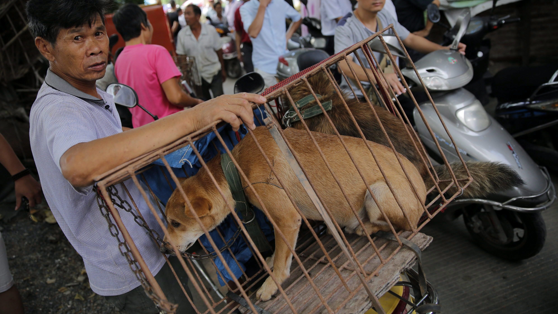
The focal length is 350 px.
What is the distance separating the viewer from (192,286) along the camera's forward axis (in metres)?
3.70

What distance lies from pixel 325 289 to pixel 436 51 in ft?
8.02

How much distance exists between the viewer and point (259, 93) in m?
2.54

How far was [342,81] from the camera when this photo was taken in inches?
139

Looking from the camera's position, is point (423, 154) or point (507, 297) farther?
point (507, 297)

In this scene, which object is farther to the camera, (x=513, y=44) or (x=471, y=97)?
(x=513, y=44)

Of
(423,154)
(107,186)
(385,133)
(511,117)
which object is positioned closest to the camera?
(107,186)

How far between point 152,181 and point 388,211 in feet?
4.37

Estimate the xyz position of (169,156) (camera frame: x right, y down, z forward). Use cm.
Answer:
(-60, 0, 190)

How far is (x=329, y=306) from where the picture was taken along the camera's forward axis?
1.41 metres

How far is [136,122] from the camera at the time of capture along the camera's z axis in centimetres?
328

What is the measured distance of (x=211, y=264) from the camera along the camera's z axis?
3.82 m

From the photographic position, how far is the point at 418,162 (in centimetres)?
225

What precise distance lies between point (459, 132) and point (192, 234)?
2.31 metres

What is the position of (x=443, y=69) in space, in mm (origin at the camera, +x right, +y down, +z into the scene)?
(1406, -751, 2960)

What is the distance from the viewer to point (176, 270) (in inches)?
86.1

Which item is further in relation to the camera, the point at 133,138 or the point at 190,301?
the point at 190,301

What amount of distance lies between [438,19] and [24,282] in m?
5.00

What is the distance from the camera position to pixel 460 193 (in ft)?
6.09

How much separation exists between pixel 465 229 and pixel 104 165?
11.9 feet

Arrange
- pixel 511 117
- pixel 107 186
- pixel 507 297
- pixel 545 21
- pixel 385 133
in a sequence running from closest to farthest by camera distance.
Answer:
pixel 107 186
pixel 385 133
pixel 507 297
pixel 511 117
pixel 545 21

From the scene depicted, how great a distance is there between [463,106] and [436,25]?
15.3 feet

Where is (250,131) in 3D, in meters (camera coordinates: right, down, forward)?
(-0.12, -0.11, 1.45)
